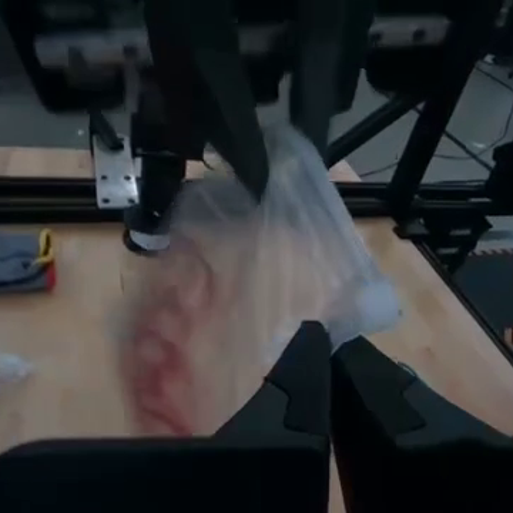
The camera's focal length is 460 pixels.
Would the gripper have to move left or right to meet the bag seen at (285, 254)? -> left
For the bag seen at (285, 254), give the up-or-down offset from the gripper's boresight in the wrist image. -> up by 0.4 inches
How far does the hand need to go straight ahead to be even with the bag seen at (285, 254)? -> approximately 1.4 inches
